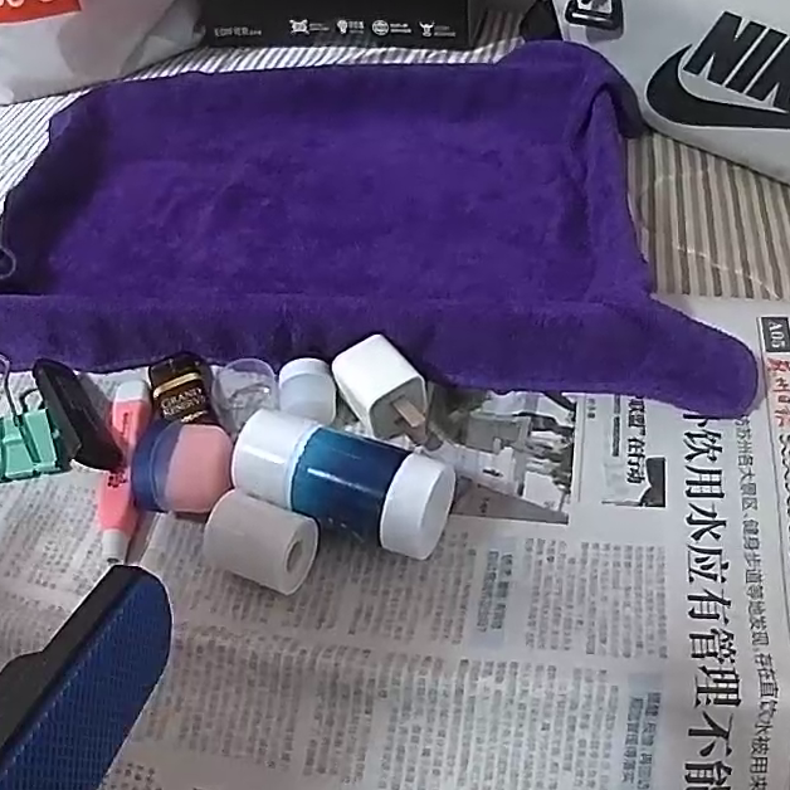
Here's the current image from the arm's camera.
1. Suppose the white plug leans over sideways onto the roll. Which side of the white plug should be propped, right or left, camera's view?
Left.
2. To group a napkin with the roll, which side of the photo, right or left, should it be placed on?
Left.
